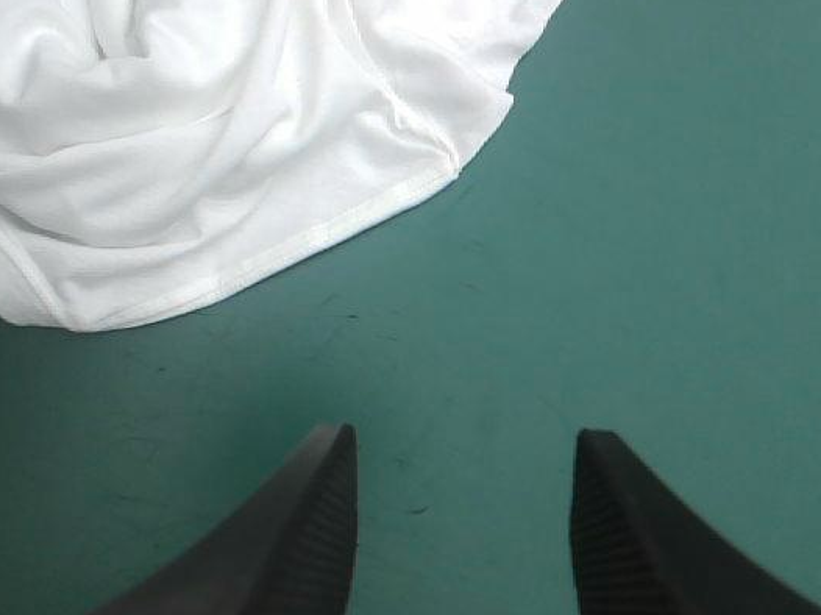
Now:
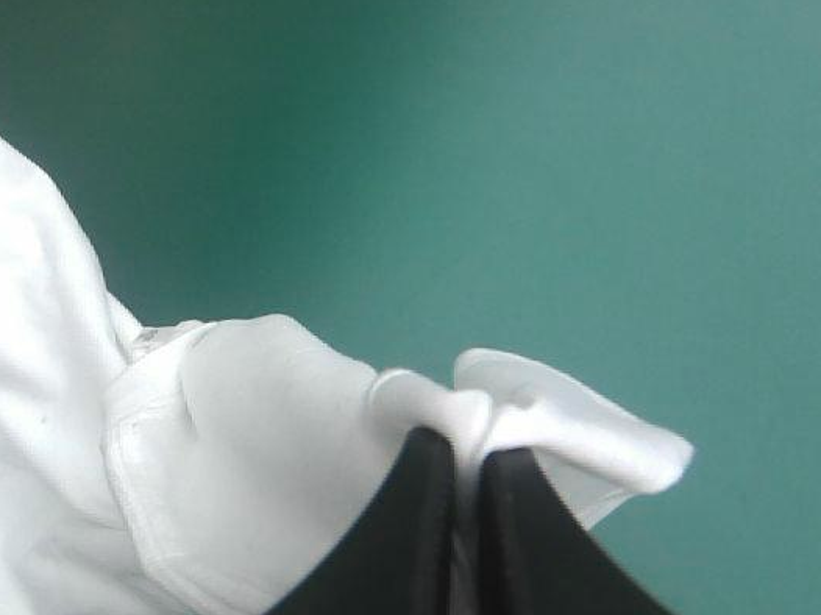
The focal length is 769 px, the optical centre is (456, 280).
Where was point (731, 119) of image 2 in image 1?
out of view
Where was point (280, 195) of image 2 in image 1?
out of view
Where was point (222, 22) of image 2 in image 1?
out of view
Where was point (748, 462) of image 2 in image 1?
[725, 244]
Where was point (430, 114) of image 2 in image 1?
out of view
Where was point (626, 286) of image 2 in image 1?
[639, 55]
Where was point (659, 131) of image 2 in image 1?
out of view
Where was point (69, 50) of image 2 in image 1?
out of view
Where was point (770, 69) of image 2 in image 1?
out of view
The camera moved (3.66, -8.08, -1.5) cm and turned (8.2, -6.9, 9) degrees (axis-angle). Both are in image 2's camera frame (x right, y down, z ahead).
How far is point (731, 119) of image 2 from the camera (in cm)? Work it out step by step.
In image 1: out of view, so can't triangulate
Depth ≈ 46.3 cm
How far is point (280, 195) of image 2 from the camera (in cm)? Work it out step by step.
In image 1: out of view, so can't triangulate
Depth ≈ 42.4 cm
